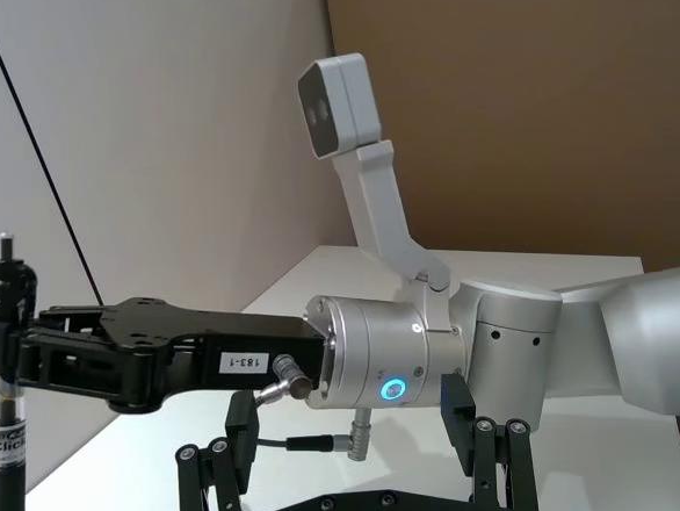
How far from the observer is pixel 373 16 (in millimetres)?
753

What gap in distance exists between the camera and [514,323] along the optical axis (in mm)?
246

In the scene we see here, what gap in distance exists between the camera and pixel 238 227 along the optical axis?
25.44 inches

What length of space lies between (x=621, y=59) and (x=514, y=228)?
293mm

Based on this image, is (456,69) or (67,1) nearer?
(67,1)

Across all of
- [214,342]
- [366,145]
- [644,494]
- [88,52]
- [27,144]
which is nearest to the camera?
[214,342]

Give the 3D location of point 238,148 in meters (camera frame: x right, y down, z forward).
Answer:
(-0.142, -0.150, 0.632)

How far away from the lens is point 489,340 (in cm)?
25.0

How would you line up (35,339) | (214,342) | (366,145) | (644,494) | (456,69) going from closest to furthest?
(35,339) → (214,342) → (366,145) → (644,494) → (456,69)

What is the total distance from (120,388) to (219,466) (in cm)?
5.1

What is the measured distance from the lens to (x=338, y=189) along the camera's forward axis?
893 mm

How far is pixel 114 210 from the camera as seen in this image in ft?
1.549

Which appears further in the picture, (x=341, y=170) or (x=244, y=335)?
(x=341, y=170)

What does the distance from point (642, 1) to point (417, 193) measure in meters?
0.421

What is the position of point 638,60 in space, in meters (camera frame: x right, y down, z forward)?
(0.404, -0.263, 0.615)

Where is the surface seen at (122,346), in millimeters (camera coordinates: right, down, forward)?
(-79, 33, 165)

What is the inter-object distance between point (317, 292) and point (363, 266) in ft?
0.335

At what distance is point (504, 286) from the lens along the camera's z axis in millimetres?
254

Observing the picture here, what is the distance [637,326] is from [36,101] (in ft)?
1.584

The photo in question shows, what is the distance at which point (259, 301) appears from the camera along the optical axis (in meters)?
0.682

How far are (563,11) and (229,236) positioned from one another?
55.9 cm

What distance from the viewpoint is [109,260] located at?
47.1 cm
